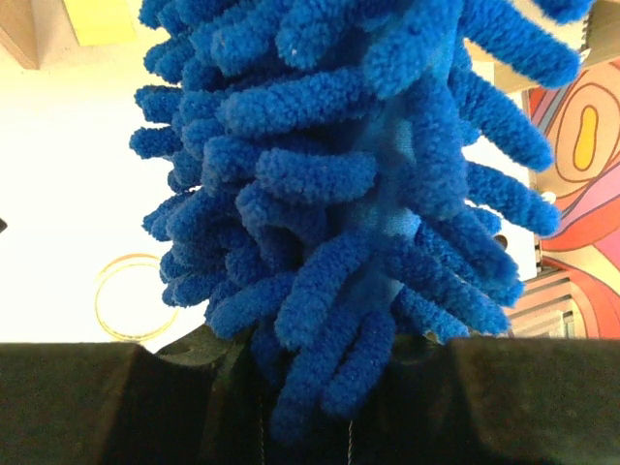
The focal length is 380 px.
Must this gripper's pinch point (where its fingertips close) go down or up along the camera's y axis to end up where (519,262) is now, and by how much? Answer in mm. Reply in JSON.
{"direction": "down", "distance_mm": 28}

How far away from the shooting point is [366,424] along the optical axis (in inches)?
2.92

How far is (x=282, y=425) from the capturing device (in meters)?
0.075

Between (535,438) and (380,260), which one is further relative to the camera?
(380,260)

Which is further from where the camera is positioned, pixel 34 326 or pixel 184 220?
pixel 34 326

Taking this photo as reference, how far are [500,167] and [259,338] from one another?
57.1 cm

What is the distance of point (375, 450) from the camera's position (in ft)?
0.242

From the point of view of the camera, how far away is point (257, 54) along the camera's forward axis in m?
0.076

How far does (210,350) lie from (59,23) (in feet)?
1.363

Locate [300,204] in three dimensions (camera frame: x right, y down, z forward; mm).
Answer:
(-2, -5, 76)

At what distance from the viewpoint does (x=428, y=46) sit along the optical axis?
0.061 meters

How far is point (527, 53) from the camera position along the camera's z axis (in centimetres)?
7.3

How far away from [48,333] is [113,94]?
0.793 feet

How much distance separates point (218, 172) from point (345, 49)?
3.4cm

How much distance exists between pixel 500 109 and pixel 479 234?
28mm

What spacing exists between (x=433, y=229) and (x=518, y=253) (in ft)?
1.896

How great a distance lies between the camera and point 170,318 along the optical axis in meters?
0.404

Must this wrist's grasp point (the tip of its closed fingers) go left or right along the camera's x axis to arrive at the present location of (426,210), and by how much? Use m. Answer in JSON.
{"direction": "right", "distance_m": 0.023}

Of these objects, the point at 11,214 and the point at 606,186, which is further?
the point at 606,186

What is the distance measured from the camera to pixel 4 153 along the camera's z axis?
0.344m

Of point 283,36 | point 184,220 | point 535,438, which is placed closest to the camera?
point 535,438

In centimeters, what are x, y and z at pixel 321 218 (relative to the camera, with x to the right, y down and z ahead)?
(0.2, -0.3, 7.8)

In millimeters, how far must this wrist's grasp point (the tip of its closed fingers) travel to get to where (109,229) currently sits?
304

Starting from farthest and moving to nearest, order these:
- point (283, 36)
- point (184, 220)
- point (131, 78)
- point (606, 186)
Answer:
1. point (606, 186)
2. point (131, 78)
3. point (184, 220)
4. point (283, 36)

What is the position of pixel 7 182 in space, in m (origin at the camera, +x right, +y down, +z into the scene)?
(-0.279, -0.046, 0.346)

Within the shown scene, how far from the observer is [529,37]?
7.2 cm

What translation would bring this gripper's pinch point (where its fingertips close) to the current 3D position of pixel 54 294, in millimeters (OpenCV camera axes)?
(-245, 43, 215)
